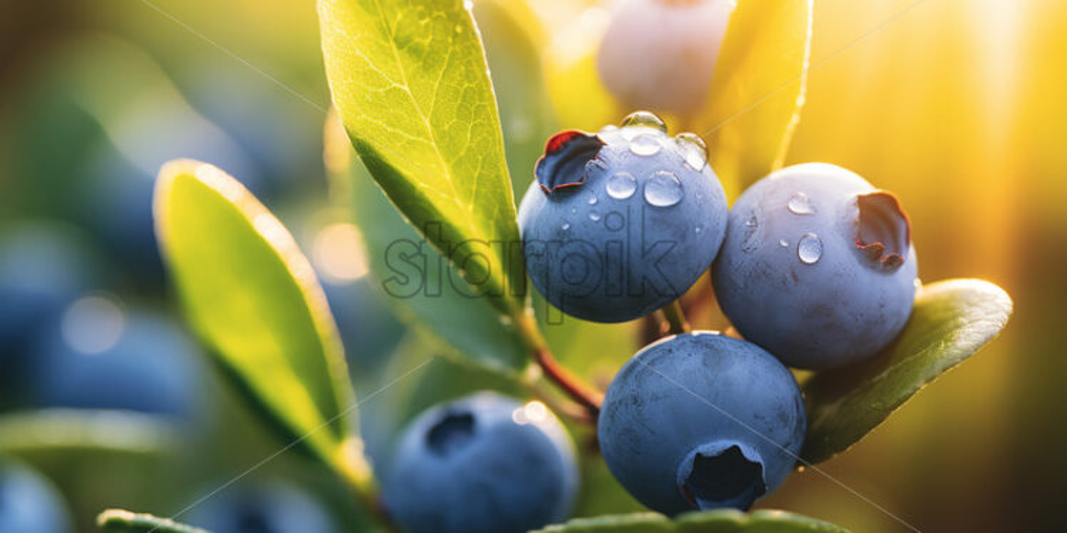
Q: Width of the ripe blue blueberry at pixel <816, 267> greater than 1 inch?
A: no
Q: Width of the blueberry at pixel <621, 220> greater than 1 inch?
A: no
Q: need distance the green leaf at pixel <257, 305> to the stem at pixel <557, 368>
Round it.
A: ~1 inch
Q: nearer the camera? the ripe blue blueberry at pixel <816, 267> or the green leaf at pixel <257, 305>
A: The ripe blue blueberry.
